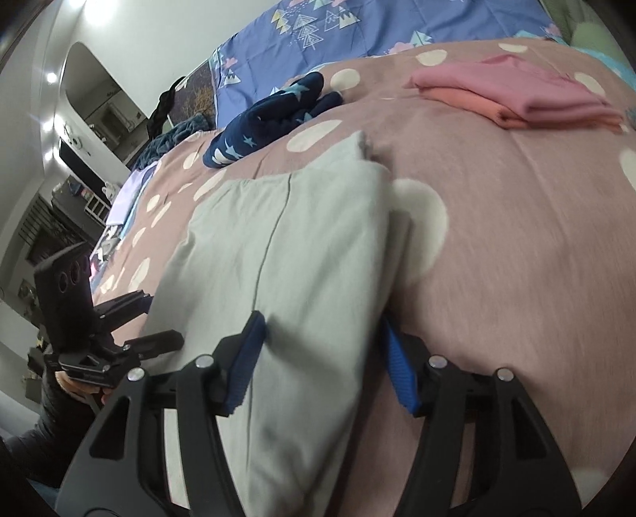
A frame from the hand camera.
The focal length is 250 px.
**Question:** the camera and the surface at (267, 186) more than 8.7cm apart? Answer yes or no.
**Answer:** yes

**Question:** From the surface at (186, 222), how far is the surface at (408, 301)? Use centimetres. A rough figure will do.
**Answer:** I get 33cm.

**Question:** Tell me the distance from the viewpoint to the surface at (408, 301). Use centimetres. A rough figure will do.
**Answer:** I'd estimate 10cm.

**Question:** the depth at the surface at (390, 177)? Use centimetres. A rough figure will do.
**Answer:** The camera is 14cm from the surface at (390, 177).

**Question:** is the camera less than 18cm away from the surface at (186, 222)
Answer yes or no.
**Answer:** no

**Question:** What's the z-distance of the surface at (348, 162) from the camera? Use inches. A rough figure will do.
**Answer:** The depth is 6in.

